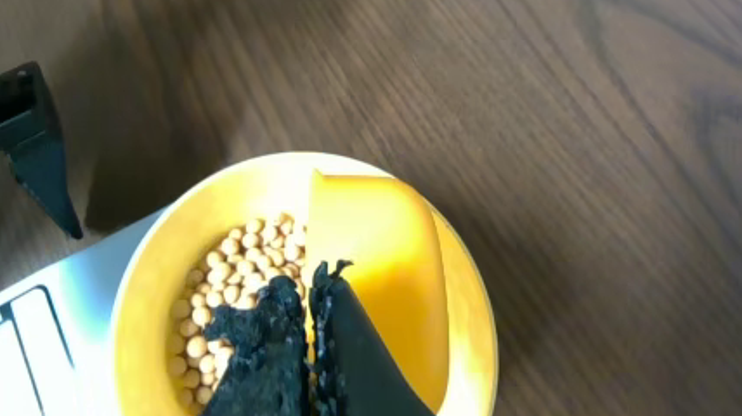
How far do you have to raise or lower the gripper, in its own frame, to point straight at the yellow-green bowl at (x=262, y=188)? Shift 3.5 cm down.
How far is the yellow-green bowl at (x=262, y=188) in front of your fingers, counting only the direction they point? Roughly 10.7 cm.
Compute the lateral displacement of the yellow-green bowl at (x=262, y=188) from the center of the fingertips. 1.0 cm to the left, roughly.
